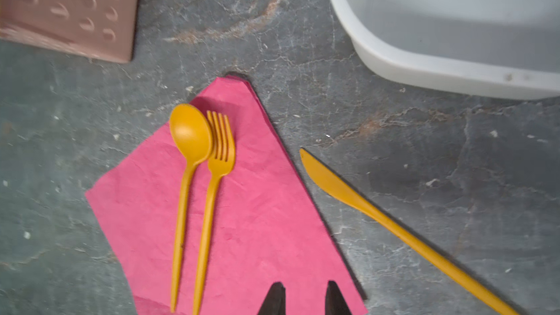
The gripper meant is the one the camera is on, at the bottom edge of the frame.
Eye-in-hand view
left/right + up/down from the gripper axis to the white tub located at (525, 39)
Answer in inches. right: 5 inches, up: 4 inches
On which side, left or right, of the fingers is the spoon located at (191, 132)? left
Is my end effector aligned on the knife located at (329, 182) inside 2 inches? yes
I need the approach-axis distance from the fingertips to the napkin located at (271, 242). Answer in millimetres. 77 millimetres
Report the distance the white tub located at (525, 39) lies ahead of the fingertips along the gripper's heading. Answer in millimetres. 91 millimetres
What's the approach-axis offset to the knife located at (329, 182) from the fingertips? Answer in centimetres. 9 centimetres
